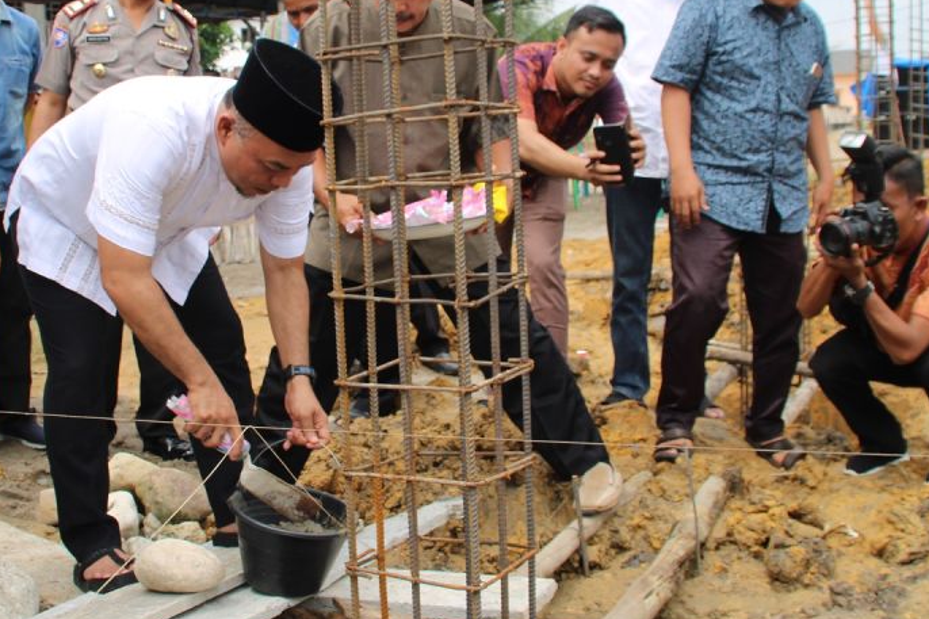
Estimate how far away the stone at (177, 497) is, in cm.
434.0
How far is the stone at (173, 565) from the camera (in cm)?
320.9
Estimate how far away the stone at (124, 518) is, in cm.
412.5
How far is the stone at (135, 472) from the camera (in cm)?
436.3
